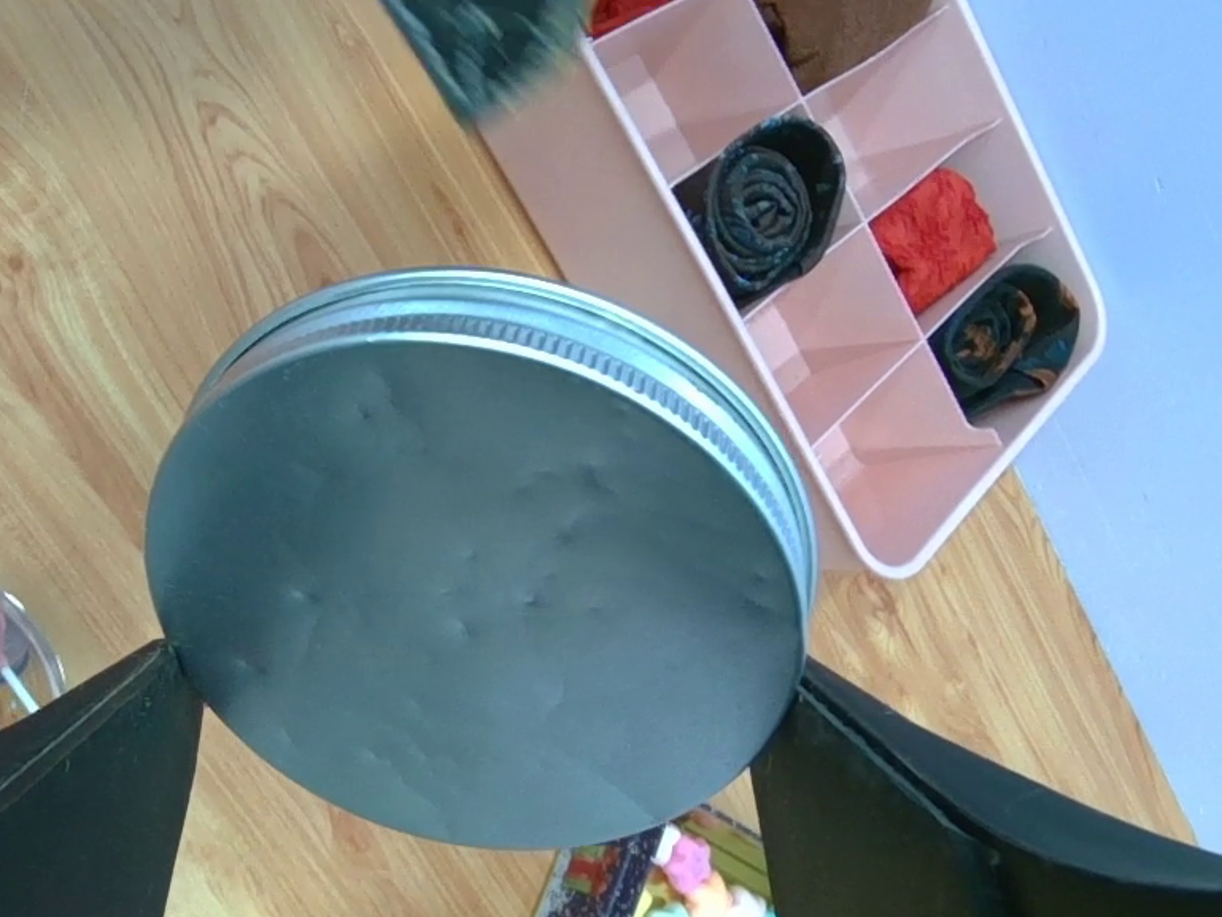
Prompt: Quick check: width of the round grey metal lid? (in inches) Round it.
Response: 3in.

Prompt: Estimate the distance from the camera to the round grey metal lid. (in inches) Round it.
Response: 5in.

